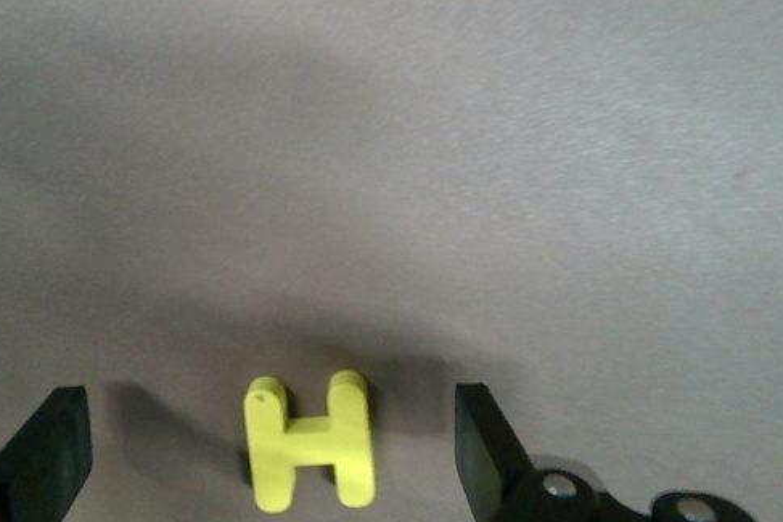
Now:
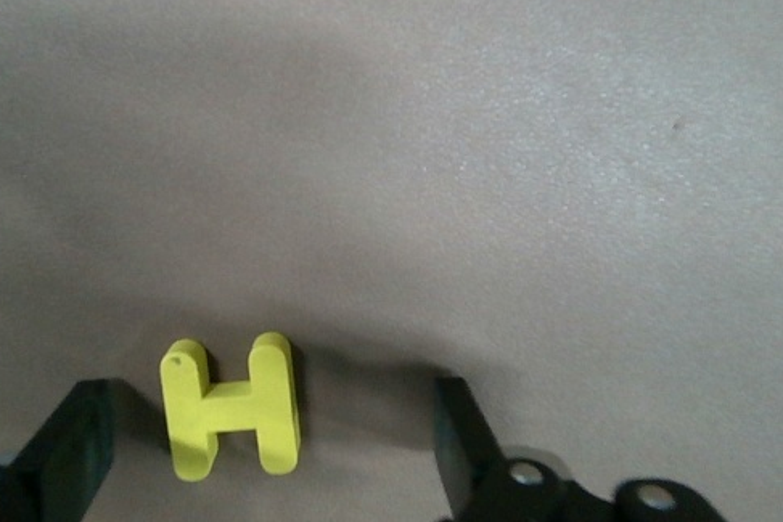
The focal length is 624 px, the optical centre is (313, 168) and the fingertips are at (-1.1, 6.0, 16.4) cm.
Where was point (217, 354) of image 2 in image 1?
[295, 389]
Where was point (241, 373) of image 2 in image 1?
[320, 409]
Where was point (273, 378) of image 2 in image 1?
[352, 415]
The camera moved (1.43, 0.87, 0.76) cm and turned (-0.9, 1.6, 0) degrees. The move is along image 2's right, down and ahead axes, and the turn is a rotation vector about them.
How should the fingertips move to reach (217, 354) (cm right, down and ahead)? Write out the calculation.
In image 1: (295, 389)
Lens distortion: small
With the camera's turn undone = (295, 389) rotated by (0.9, -1.6, 0) degrees = (278, 378)
Shift in x = 278 - 217 = 61 px
Pixels from centre = 278 - 313 = -35 px
Depth = (focal length · move right - pixels from centre · move ahead) / shift = (624 · 1.43 - (-35) · 0.76) / 61 = (892.32 - (-26.6)) / 61 = 918.92 / 61 = 15.1 cm
Right of the camera = (x - centre x) · depth / focal length = (217 - 313) · 15.1 / 624 = -2.3 cm
Down from the camera = (y - centre y) · depth / focal length = (354 - 168) · 15.1 / 624 = 4.5 cm
From the fingertips = (right, down, depth) - fingertips = (-2.3, 4.5, 15.1) - (-1.1, 6.0, 16.4) = (-1.2, -1.5, -1.3) cm
Would the fingertips close on that exact spot? maybe
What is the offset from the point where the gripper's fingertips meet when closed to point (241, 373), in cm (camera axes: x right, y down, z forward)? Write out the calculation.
In image 1: (320, 409)
Lens distortion: small
With the camera's turn undone = (320, 409) rotated by (0.9, -1.6, 0) degrees = (303, 398)
Shift in x = 303 - 241 = 62 px
Pixels from centre = 303 - 313 = -10 px
Depth = (focal length · move right - pixels from centre · move ahead) / shift = (624 · 1.43 - (-10) · 0.76) / 62 = (892.32 - (-7.6)) / 62 = 899.92 / 62 = 14.5 cm
Right of the camera = (x - centre x) · depth / focal length = (241 - 313) · 14.5 / 624 = -1.7 cm
Down from the camera = (y - centre y) · depth / focal length = (373 - 168) · 14.5 / 624 = 4.8 cm
From the fingertips = (right, down, depth) - fingertips = (-1.7, 4.8, 14.5) - (-1.1, 6.0, 16.4) = (-0.6, -1.2, -1.9) cm
Would the fingertips close on that exact spot? maybe
